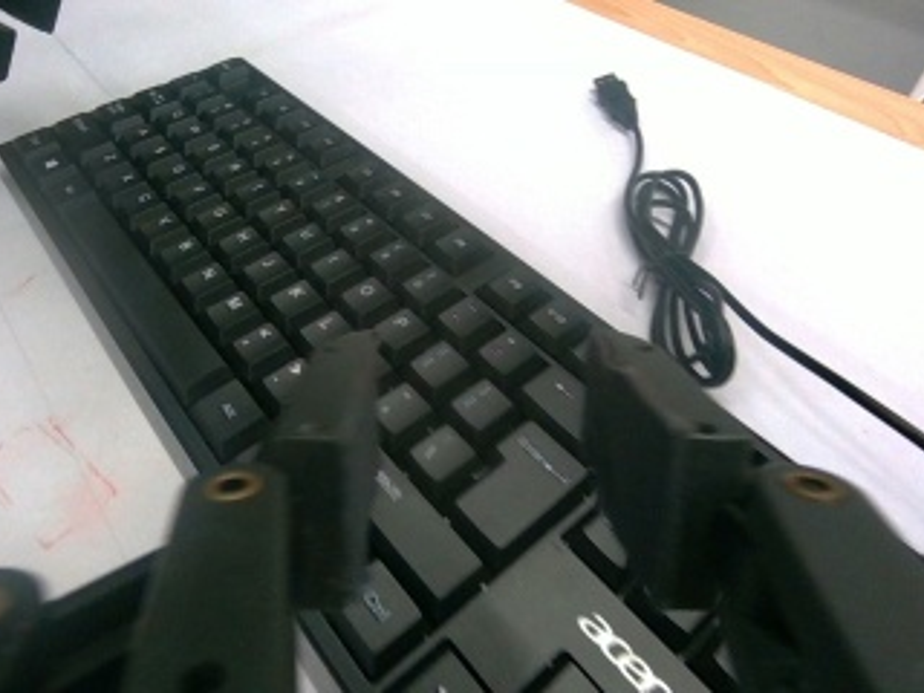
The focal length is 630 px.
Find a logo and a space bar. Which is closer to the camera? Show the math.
Logo: at (616, 651), depth ≈ 14.2 cm
Space bar: at (174, 342), depth ≈ 20.1 cm
Depths: 14.2 < 20.1
Closer to the camera: logo
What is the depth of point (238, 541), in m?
0.063
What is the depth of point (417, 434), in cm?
17.7
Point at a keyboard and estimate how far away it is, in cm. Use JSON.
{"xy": [249, 241], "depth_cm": 22.9}
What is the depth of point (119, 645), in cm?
6.3
